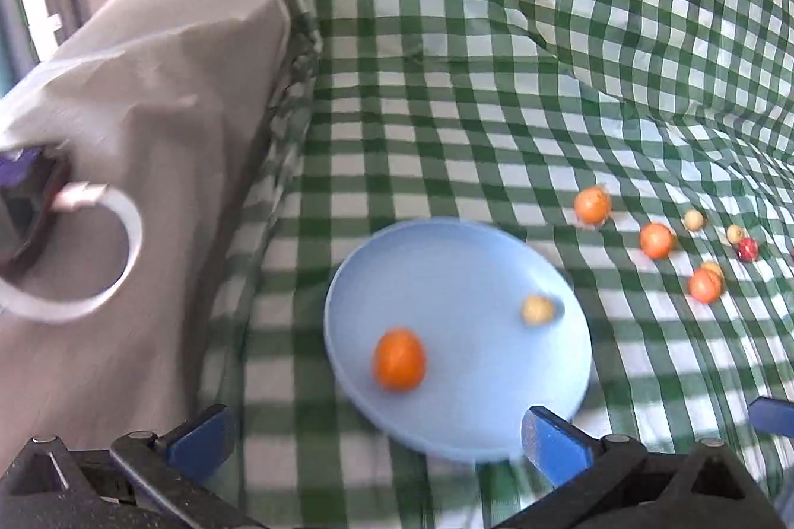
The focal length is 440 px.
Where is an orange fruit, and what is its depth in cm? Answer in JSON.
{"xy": [398, 359], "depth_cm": 27.2}
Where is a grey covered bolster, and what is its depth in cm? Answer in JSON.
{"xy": [115, 156], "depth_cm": 19.7}
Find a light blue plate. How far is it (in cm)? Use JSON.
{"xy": [471, 394], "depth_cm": 29.0}
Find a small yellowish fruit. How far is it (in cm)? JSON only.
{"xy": [539, 310], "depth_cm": 31.4}
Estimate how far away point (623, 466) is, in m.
0.078
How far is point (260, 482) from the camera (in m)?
0.239
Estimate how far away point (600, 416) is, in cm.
29.3
